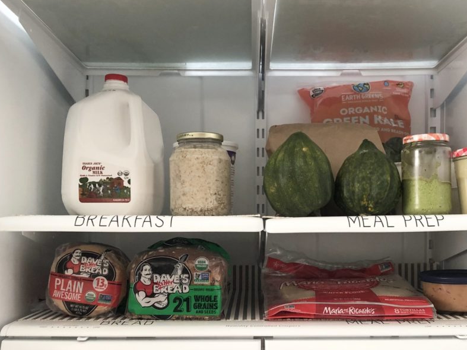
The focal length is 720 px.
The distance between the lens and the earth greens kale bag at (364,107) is 1.41 meters.
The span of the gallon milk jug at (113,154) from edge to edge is 0.17 meters.
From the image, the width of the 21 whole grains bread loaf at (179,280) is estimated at 0.17 meters.
